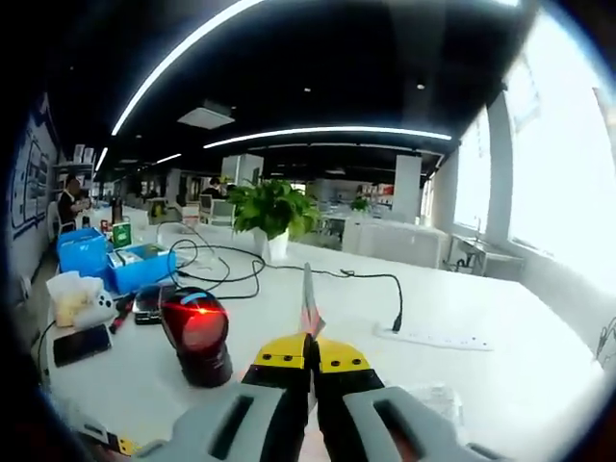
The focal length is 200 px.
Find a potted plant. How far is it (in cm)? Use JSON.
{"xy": [269, 214], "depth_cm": 69.7}
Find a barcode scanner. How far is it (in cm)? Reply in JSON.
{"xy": [197, 339], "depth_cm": 18.9}
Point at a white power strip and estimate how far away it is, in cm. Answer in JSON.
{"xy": [433, 337], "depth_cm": 35.1}
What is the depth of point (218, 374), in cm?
20.5
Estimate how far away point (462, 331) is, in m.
0.356
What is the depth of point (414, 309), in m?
0.477
